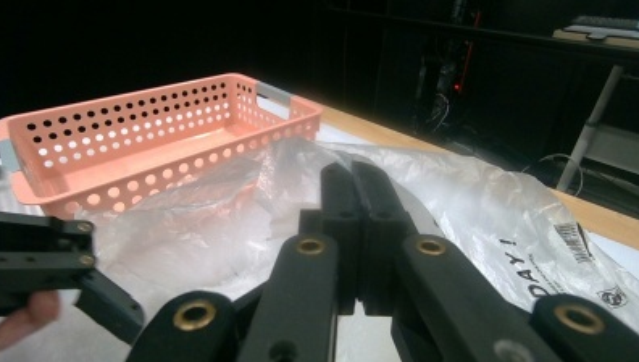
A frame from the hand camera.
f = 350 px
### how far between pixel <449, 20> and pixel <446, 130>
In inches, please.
roughly 22.2 in

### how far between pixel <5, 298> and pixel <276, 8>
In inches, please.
roughly 50.8 in

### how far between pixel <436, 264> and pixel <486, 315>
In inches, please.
roughly 0.6 in

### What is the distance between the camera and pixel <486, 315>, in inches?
roughly 2.1 in

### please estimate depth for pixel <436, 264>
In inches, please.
roughly 2.6 in

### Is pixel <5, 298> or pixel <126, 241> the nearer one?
pixel <5, 298>

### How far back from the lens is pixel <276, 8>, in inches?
roughly 49.8 in

